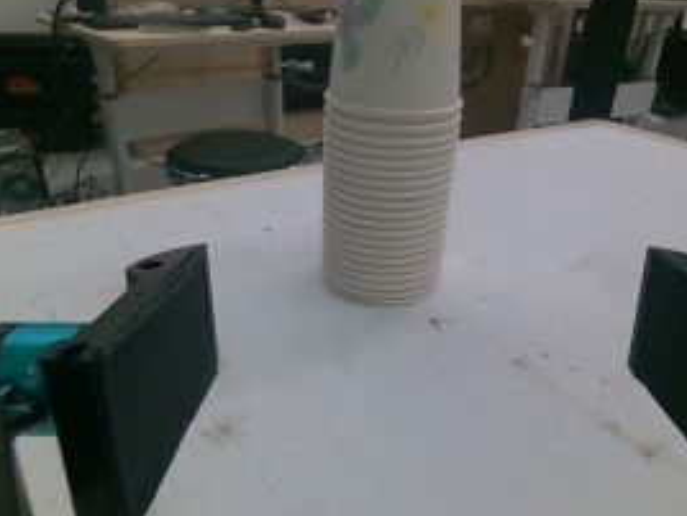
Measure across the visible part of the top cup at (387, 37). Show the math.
Real span ≈ 5.8 cm
Edge pixels: (337, 37), (460, 37)
Apparent span = 460 - 337 = 123 px
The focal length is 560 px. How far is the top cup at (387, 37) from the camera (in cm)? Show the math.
Distance from the camera = focal length * real span / apparent span = 560 * 5.8 / 123 = 26.4 cm
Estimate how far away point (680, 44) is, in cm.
338.6
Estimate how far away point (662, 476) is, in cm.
21.5
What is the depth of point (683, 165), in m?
0.581
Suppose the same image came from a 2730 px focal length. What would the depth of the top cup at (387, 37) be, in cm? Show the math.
Distance from the camera = focal length * real span / apparent span = 2730 * 5.8 / 123 = 128.7 cm
